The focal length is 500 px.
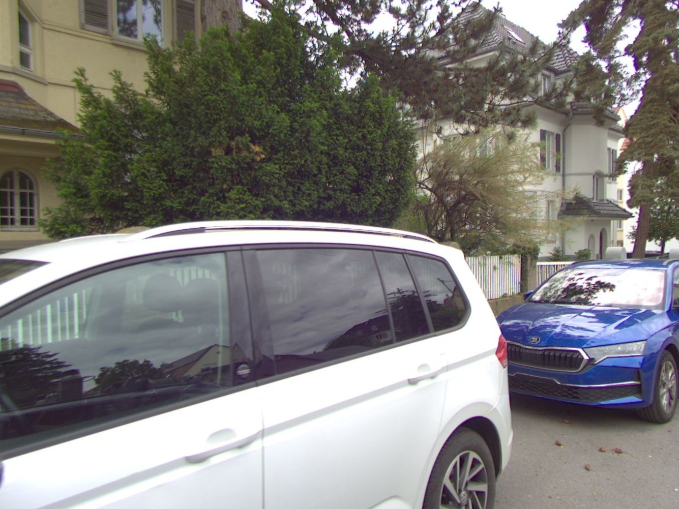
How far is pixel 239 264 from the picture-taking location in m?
1.80

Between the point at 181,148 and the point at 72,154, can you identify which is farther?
the point at 72,154

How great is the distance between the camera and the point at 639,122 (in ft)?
68.0

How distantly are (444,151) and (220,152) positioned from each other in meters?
5.47

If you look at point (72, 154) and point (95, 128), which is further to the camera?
point (72, 154)

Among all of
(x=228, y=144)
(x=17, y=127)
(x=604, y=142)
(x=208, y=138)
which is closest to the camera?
(x=208, y=138)

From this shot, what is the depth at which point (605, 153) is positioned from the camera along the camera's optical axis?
26123 mm

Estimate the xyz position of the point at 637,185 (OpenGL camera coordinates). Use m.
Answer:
(11.75, 2.65, -20.40)

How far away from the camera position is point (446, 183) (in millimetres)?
10137

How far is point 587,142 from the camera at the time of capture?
2514 centimetres

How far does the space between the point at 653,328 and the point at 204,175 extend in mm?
4896

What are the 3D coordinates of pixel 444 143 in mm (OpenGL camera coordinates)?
(2042, 2100, -9938)

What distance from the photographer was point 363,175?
693 centimetres

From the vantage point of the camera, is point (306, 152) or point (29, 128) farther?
point (29, 128)

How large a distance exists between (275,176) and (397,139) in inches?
74.4

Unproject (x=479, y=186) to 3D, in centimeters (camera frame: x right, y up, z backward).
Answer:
(258, 121, -944)

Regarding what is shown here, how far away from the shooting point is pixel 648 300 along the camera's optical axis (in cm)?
523

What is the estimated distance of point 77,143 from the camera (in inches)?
275

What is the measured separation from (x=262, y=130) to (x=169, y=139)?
43.3 inches

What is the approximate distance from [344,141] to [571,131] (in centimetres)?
2228

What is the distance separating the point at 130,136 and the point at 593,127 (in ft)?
80.2

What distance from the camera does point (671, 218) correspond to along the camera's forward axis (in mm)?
26634

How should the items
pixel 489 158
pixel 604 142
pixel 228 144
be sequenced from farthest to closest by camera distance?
pixel 604 142 → pixel 489 158 → pixel 228 144
